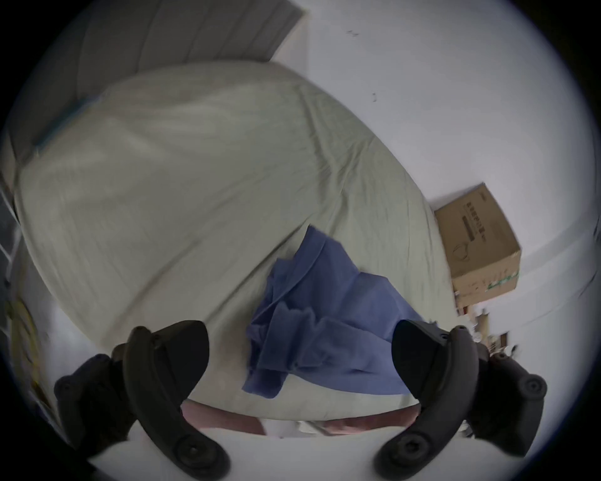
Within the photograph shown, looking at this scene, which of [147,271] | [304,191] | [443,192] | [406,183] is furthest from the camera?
[443,192]

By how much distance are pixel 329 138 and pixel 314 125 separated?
0.052 metres

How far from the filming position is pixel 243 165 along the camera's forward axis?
0.209 m

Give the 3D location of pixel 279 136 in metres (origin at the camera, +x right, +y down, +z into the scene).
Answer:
(-0.038, -0.189, 0.283)

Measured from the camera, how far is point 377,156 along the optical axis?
61.9 cm

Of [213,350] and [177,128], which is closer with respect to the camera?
[213,350]

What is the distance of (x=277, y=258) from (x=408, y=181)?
95.8 cm

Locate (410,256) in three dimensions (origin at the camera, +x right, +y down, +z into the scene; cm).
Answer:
(29.5, 3.9, 41.9)

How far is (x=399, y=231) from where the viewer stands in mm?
424

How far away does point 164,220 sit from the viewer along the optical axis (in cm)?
12.7

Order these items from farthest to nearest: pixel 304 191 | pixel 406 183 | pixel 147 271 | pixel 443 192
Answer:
pixel 443 192 → pixel 406 183 → pixel 304 191 → pixel 147 271

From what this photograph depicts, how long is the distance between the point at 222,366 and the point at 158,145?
240mm

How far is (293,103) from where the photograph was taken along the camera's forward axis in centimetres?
39.5

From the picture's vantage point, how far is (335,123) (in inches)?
19.65

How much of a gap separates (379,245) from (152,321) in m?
0.356

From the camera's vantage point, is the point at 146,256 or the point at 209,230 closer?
the point at 146,256

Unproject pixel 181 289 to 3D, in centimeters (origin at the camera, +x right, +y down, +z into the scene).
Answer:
(-9.5, 3.8, 11.7)

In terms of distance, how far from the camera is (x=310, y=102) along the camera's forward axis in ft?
1.568

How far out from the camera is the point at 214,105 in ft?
0.739

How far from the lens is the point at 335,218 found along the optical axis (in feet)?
0.896

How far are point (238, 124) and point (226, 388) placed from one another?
339 millimetres

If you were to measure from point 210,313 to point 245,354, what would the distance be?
0.148ft
